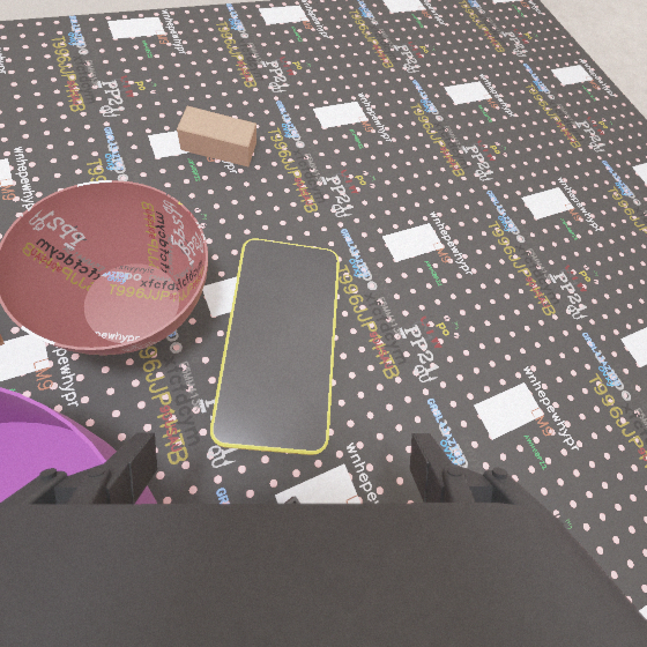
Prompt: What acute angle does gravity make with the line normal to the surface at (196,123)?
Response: Approximately 0 deg

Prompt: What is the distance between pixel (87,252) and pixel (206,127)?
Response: Approximately 141 mm

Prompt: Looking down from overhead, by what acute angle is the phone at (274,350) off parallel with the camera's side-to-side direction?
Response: Approximately 86 deg

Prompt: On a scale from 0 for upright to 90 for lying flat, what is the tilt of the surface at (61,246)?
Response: Approximately 24 deg

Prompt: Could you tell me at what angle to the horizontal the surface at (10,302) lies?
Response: Approximately 80 deg

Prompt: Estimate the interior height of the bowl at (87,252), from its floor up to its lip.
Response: Approximately 57 mm

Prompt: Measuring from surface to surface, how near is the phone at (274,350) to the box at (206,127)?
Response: Approximately 78 mm

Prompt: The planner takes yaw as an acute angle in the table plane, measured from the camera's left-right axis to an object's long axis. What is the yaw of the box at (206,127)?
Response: Approximately 10 deg

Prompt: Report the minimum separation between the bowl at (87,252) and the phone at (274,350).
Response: Approximately 29 mm

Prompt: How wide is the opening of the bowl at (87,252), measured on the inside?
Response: Approximately 109 mm

